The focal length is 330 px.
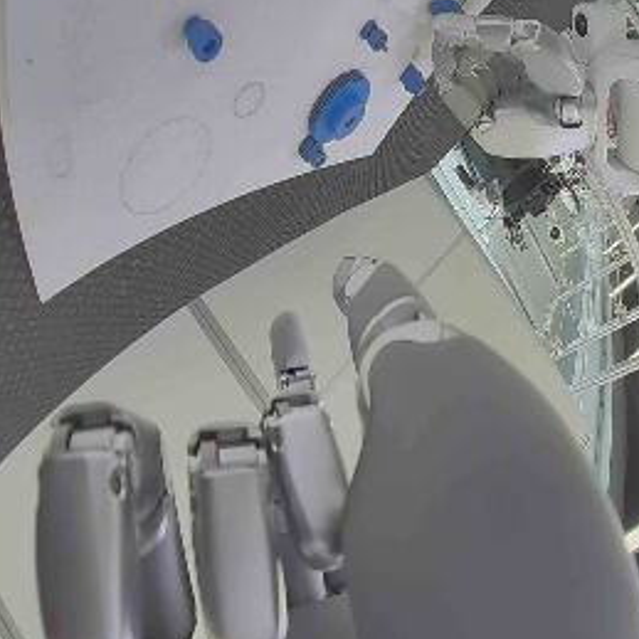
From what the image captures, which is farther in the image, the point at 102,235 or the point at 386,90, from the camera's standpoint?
the point at 386,90

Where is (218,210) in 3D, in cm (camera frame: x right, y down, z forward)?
(-9.3, -8.0, 30.0)

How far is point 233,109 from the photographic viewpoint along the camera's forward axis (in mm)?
209

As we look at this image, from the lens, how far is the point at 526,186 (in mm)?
1667

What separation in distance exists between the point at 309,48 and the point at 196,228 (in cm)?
15.4

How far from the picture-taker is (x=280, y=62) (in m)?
0.202

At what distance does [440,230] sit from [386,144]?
2.950 feet

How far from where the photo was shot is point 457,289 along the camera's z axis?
1.264 meters

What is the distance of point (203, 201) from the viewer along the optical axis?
264 mm

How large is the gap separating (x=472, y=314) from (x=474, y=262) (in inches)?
6.87

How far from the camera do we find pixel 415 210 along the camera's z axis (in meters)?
1.251

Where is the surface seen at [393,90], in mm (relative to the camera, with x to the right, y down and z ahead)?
(71, -202, 331)

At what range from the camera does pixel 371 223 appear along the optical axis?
1.224 metres

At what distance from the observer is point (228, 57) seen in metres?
0.172

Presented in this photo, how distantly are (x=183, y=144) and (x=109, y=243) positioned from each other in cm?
7.2

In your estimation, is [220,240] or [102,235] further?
[220,240]

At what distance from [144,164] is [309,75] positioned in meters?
0.126

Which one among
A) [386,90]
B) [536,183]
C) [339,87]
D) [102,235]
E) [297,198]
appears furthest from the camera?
[536,183]

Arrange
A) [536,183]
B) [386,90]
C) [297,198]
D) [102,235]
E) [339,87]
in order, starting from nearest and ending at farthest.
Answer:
[102,235] → [339,87] → [386,90] → [297,198] → [536,183]

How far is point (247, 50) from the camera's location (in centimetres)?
17.7

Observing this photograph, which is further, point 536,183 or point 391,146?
point 536,183

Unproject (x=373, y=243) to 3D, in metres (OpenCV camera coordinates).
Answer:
(0.196, -0.231, 1.228)
